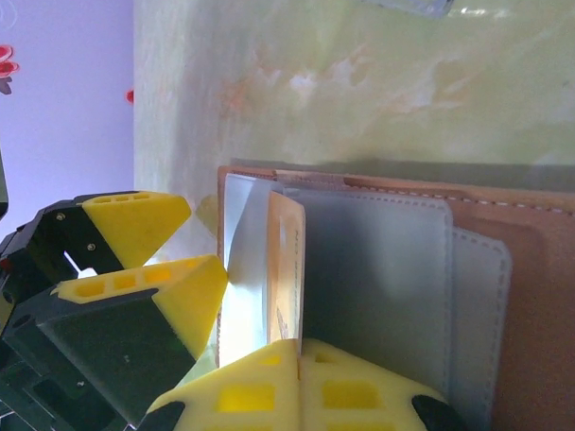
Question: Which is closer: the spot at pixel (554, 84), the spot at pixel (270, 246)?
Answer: The spot at pixel (554, 84)

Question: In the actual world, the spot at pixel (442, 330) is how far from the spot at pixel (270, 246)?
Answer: Around 2.8 inches

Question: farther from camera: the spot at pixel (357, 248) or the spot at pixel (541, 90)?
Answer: The spot at pixel (357, 248)

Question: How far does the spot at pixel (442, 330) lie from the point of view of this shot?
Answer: Around 2.8 inches

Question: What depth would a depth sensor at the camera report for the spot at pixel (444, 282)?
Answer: Around 2.8 inches

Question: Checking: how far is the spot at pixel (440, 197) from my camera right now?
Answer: Around 2.8 inches

